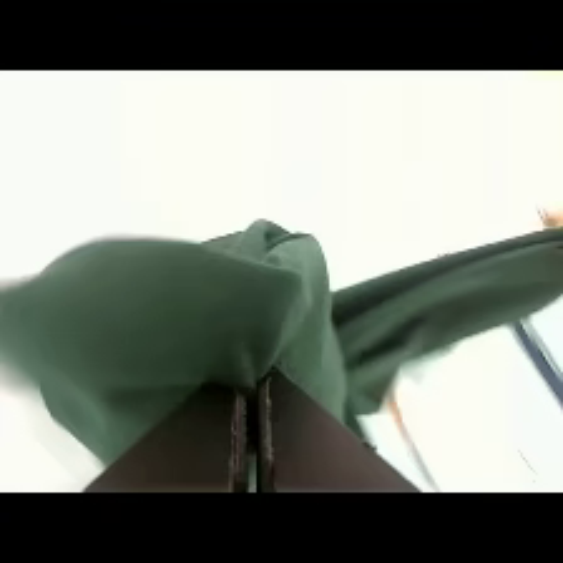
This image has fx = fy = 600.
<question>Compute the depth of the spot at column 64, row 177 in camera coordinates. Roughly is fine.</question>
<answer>~601 millimeters</answer>
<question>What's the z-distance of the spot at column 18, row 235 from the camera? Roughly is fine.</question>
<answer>~567 millimeters</answer>
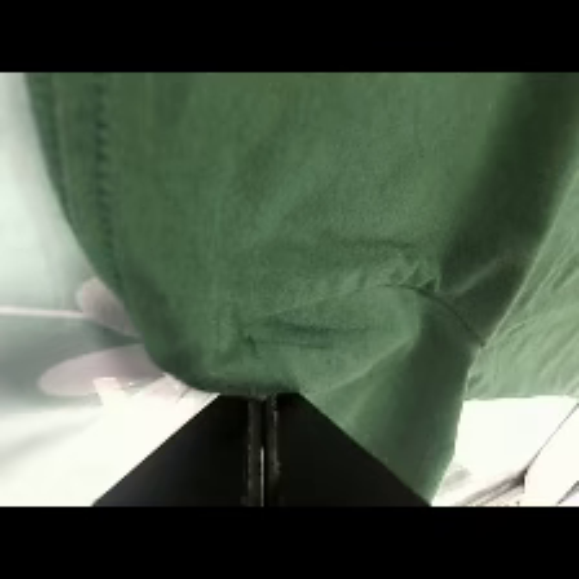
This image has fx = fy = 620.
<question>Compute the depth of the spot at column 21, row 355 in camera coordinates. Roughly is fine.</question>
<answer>~111 millimeters</answer>
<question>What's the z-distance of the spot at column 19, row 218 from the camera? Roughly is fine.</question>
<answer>~94 millimeters</answer>
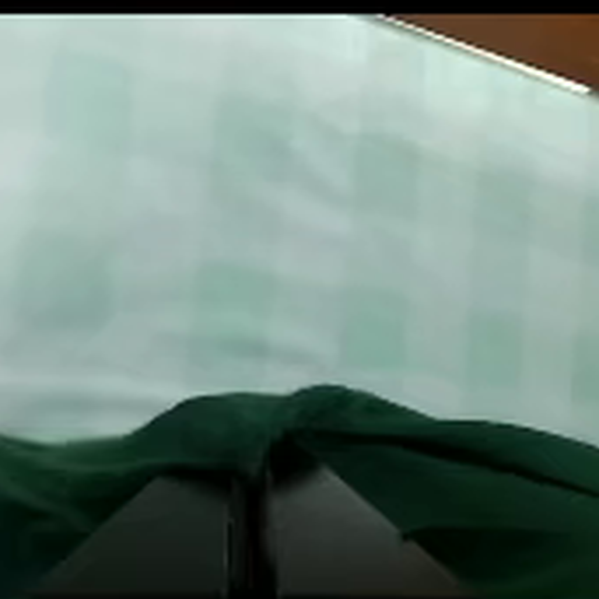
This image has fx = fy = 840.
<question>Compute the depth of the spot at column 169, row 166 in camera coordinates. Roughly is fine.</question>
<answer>~370 millimeters</answer>
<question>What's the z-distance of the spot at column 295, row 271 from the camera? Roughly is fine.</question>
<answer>~391 millimeters</answer>
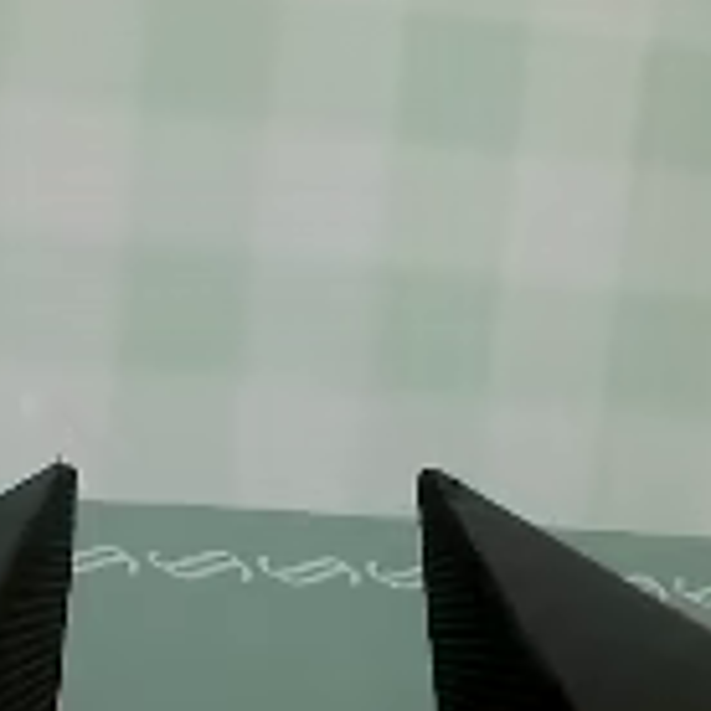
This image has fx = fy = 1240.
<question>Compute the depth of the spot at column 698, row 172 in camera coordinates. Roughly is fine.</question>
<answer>~403 millimeters</answer>
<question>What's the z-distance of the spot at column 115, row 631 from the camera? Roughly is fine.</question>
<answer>~379 millimeters</answer>
